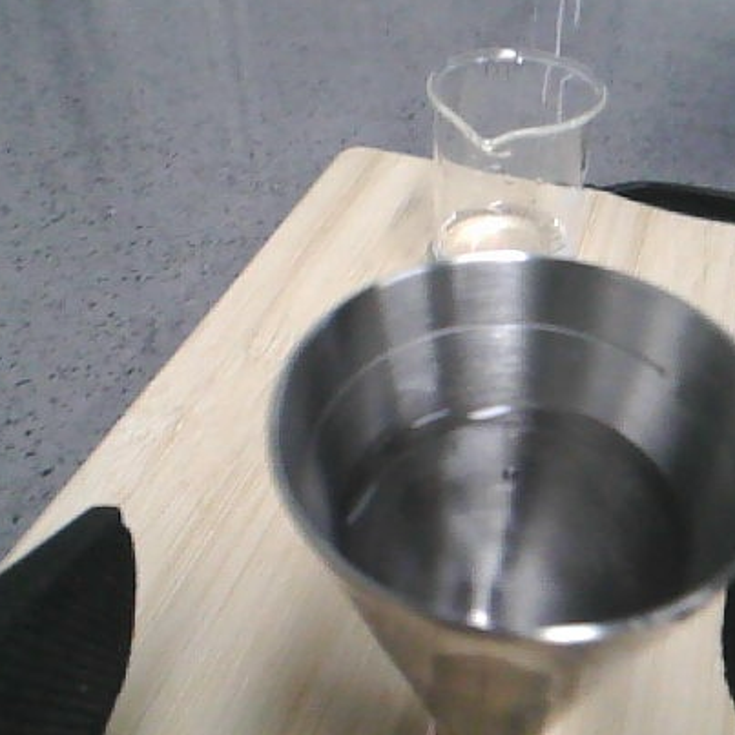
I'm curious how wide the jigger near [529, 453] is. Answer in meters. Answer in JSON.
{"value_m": 0.045}

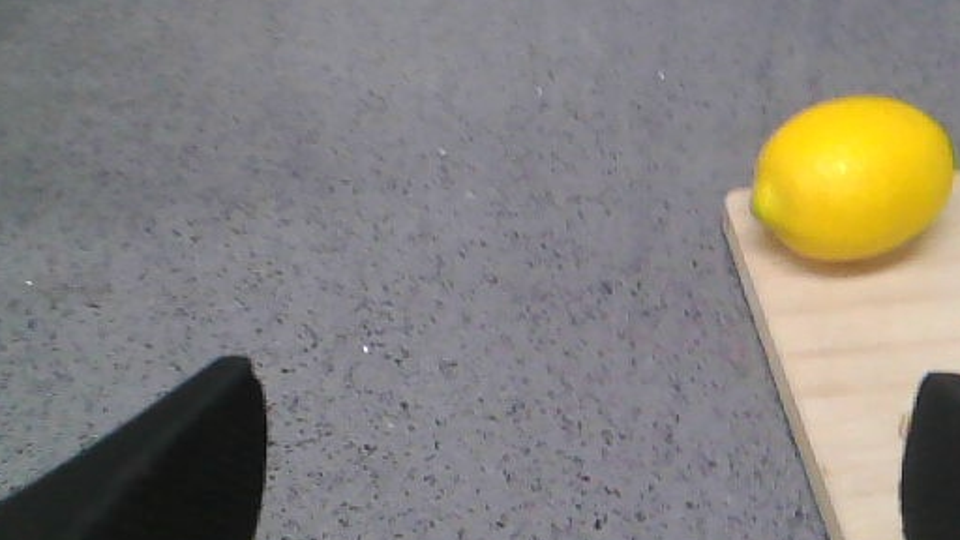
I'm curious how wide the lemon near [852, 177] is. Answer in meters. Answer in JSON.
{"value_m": 0.078}

